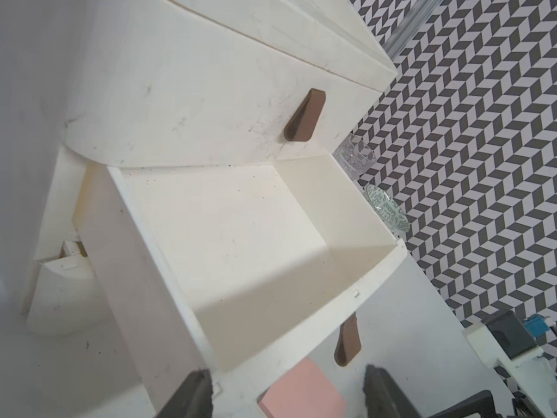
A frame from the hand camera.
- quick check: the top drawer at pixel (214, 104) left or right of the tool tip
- Left
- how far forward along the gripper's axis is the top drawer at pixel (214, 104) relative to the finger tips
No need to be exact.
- 0.10m
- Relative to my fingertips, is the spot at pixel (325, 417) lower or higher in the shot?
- Lower
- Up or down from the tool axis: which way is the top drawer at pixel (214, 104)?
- Up
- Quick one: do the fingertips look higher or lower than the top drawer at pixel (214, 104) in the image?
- Lower
